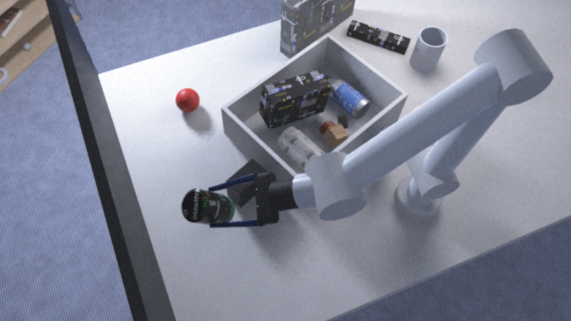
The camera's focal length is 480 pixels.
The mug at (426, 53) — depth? approximately 1.44 m
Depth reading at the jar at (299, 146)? approximately 1.27 m
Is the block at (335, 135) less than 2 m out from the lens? yes
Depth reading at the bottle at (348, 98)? approximately 1.37 m
